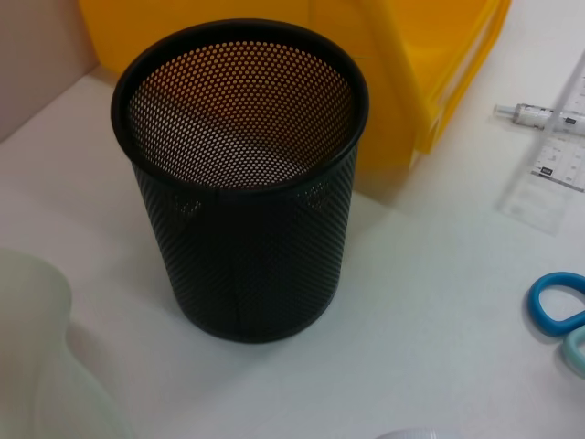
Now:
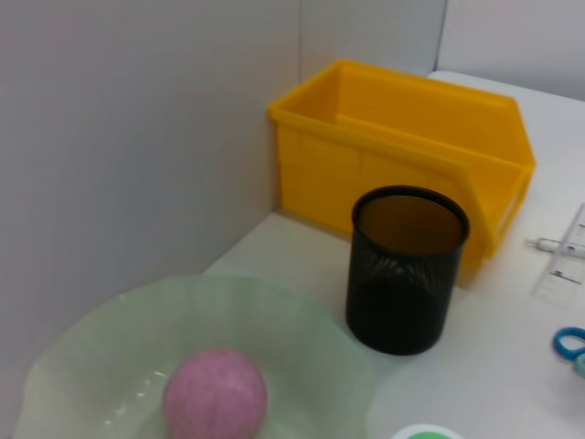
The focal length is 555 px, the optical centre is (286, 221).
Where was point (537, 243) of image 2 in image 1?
[515, 114]
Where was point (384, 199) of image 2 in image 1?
[210, 47]
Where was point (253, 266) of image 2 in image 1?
[29, 174]
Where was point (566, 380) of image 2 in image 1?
[547, 378]
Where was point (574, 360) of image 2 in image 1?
[563, 340]
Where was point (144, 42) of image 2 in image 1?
out of view
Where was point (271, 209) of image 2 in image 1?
[85, 70]
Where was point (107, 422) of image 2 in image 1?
out of view
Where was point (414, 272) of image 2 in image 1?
[240, 216]
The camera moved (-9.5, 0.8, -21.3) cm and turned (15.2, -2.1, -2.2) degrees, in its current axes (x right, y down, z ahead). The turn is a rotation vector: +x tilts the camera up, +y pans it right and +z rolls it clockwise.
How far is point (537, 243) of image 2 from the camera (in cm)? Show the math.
Match in image 1: (515, 114)
Lens distortion: small
Without the rotation = (515, 114) rotated by (-15.2, 2.1, 2.2) degrees = (537, 271)
Disparity in y = 271 - 243 = 28 px
Pixels from centre = 271 - 221 = 50 px
Depth = (focal length * move down - pixels from centre * move ahead) / disparity = (555 * 0.8 - 50 * (-21.3)) / 28 = (444 - (-1065)) / 28 = 1509 / 28 = 53.9 cm
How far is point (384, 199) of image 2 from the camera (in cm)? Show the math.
Match in image 1: (210, 47)
Lens distortion: small
Without the rotation = (210, 47) rotated by (-15.2, 2.1, 2.2) degrees = (237, 198)
Disparity in x = 237 - 384 = -147 px
Pixels from centre = 237 - 286 = -49 px
Depth = (focal length * move right - pixels from centre * move ahead) / disparity = (555 * (-9.5) - (-49) * (-21.3)) / (-147) = (-5272.5 - 1043.7) / (-147) = -6316.2 / (-147) = 43.0 cm
